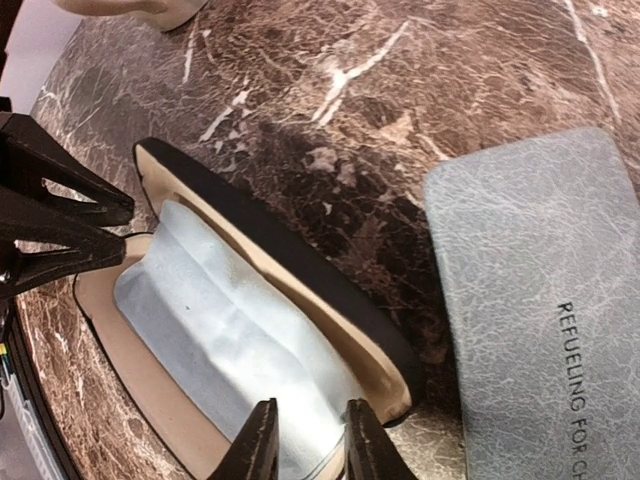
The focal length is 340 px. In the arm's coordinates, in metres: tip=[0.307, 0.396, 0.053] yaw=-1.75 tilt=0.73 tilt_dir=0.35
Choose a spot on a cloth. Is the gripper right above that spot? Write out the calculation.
Cloth: at (220, 320)
Going straight down, the gripper lands at: (334, 398)
Gap right in the image ~ -0.055 m
Gap up in the image ~ 0.026 m
Image right, in the arm's axes = (cos(yaw), sin(yaw)) = (cos(-1.75), sin(-1.75)) = (-0.178, -0.984)
Image up, in the arm's axes = (-sin(yaw), cos(yaw)) = (0.984, -0.178)
Move = gap right * image right + gap up * image up = -0.055 * (-0.178, -0.984) + 0.026 * (0.984, -0.178) = (0.035, 0.049) m
Goal = tip + move = (0.307, 0.396) + (0.035, 0.049) = (0.342, 0.445) m
Length of the move = sqrt(0.035**2 + 0.049**2) = 0.060 m
Lined up (within 0.02 m)? 0.060 >= 0.02, so no
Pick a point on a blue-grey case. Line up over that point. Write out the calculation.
Blue-grey case: at (540, 290)
Going straight down, the gripper lands at: (334, 398)
Gap right in the image ~ 0.065 m
Gap up in the image ~ 0.035 m
Image right, in the arm's axes = (cos(yaw), sin(yaw)) = (cos(-1.75), sin(-1.75)) = (-0.178, -0.984)
Image up, in the arm's axes = (-sin(yaw), cos(yaw)) = (0.984, -0.178)
Move = gap right * image right + gap up * image up = 0.065 * (-0.178, -0.984) + 0.035 * (0.984, -0.178) = (0.023, -0.070) m
Goal = tip + move = (0.307, 0.396) + (0.023, -0.070) = (0.330, 0.326) m
Length of the move = sqrt(0.023**2 + (-0.070)**2) = 0.074 m
Lined up before moving (within 0.02 m)? 0.074 >= 0.02, so no
